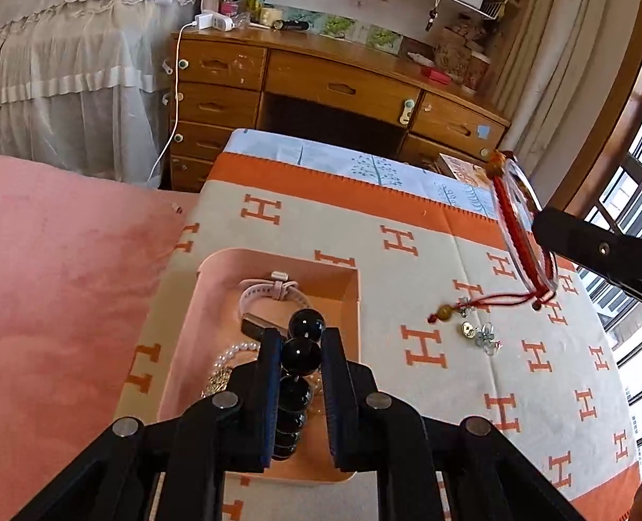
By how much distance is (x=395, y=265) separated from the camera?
369 mm

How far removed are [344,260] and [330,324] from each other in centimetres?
8.6

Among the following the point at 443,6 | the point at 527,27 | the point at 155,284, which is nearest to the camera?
the point at 155,284

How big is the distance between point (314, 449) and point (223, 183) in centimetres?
32.4

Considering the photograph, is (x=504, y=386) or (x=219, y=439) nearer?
(x=219, y=439)

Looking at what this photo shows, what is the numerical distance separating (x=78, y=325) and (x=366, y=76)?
3.205ft

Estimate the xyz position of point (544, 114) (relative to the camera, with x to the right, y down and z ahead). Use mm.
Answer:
(776, -491, 832)

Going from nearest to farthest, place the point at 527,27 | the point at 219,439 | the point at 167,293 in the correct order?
1. the point at 219,439
2. the point at 167,293
3. the point at 527,27

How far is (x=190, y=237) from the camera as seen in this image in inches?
12.66

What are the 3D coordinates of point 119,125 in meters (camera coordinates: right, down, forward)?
(-0.703, -0.482, 0.912)

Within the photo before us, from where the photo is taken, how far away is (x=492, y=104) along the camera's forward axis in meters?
1.017

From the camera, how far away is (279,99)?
1.016 meters

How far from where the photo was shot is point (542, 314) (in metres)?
0.381

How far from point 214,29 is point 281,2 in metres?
0.471

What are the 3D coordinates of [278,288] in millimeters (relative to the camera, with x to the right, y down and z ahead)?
(-37, 25, 286)

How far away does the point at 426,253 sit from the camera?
0.400m

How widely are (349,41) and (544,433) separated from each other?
1.499m

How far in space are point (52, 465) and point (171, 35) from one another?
1.137 metres

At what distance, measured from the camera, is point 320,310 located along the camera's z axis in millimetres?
300

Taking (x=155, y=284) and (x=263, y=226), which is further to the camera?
(x=155, y=284)

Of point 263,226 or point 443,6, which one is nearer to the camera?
point 263,226

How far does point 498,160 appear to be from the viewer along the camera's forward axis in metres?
0.107

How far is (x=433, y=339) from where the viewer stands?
311mm
